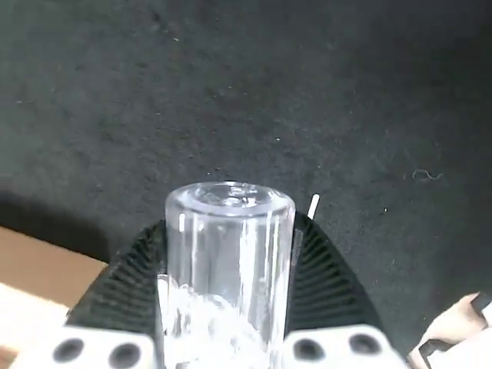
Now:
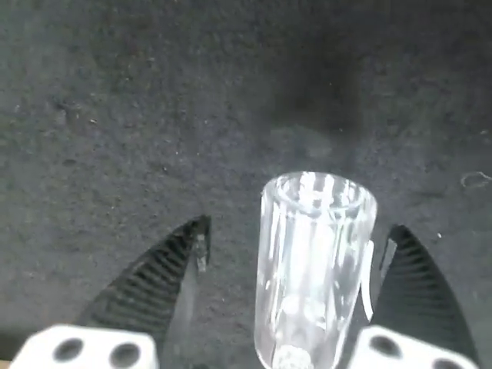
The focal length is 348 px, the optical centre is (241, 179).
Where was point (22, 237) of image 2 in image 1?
[67, 113]
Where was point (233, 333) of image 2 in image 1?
hidden
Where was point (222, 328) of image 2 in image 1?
hidden
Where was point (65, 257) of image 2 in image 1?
[97, 142]
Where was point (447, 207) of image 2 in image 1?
[398, 189]
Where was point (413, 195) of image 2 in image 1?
[380, 174]
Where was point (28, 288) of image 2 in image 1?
[47, 160]
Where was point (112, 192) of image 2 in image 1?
[164, 101]
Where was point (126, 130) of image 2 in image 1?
[199, 56]
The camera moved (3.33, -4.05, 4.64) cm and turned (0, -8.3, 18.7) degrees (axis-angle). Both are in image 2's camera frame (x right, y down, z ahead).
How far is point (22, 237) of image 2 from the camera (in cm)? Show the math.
Match in image 1: (67, 113)
Lens distortion: small
Without the rotation = (67, 113) rotated by (0, 8.3, -18.7) degrees = (114, 165)
Parallax in x = 114 - 22 = 92 px
Pixels from centre = 114 - 241 = -127 px
Depth = (focal length * move right - pixels from centre * move ahead) / parallax = (348 * 3.33 - (-127) * 4.64) / 92 = (1158.84 - (-589.28)) / 92 = 1748.12 / 92 = 19.0 cm
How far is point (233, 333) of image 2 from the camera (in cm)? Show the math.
Match in image 1: hidden, so can't triangulate
Estimated depth: about 20.0 cm
